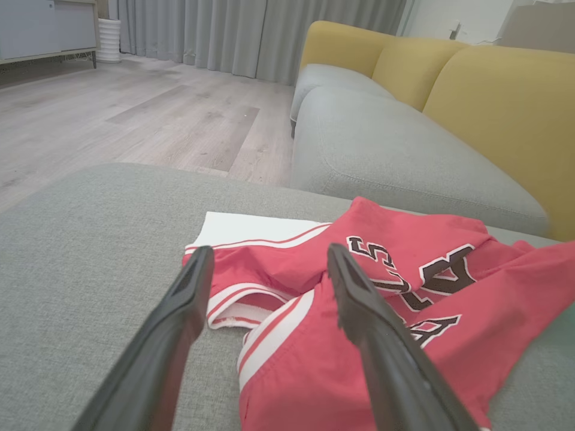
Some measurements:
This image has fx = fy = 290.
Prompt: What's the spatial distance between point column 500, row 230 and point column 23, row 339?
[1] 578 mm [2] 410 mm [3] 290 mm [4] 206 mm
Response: 1

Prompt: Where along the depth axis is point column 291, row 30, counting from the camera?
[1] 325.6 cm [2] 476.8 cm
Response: 1

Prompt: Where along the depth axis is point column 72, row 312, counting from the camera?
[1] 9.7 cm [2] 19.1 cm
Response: 2

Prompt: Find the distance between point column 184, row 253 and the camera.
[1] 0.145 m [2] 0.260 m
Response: 2

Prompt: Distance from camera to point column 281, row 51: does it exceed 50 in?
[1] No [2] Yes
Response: 2

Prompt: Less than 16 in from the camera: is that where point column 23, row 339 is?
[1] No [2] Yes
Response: 2

